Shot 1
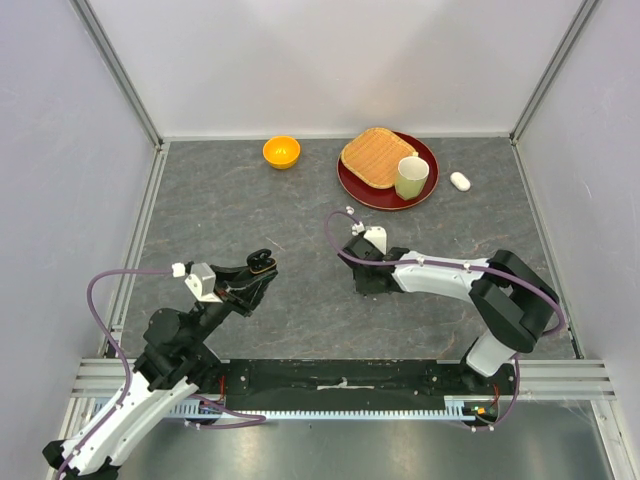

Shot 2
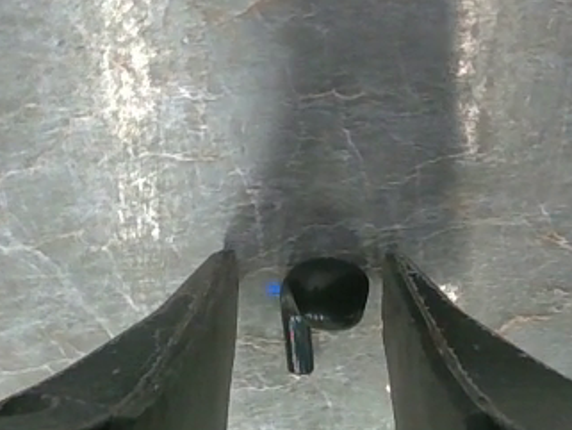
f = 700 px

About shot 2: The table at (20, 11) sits 14cm from the camera.
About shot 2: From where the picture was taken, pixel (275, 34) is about 13cm away.
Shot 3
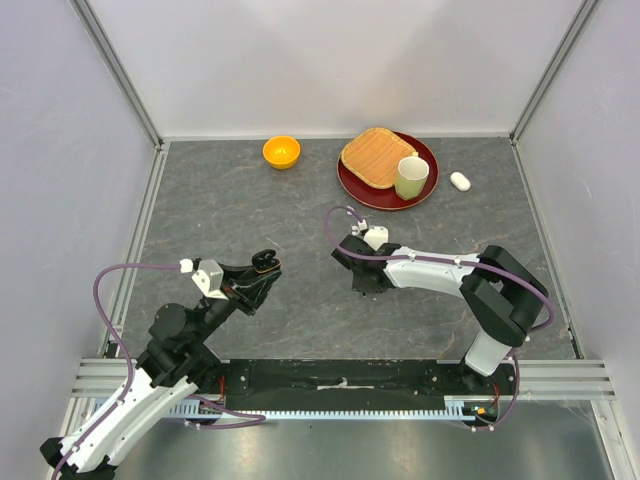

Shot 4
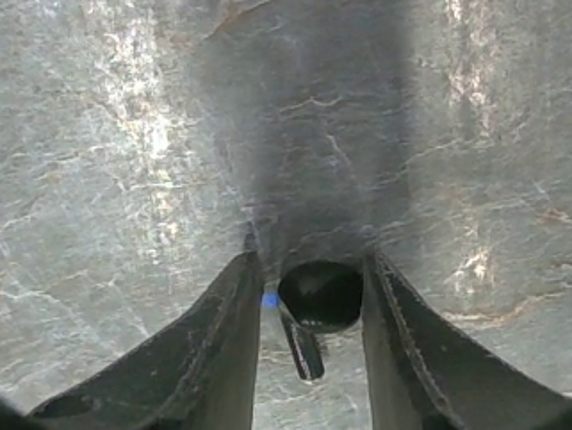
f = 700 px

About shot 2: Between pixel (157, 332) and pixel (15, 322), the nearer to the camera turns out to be pixel (157, 332).
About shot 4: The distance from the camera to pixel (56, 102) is 14cm.
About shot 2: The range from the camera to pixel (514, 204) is 14cm.
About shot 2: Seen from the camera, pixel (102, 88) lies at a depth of 14cm.
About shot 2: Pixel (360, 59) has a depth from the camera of 13cm.
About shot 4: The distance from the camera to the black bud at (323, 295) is 15cm.
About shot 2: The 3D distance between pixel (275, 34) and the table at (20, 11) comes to 5cm.
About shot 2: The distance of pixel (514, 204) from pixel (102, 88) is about 9cm.
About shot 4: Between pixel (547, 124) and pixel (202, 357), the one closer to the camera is pixel (202, 357).
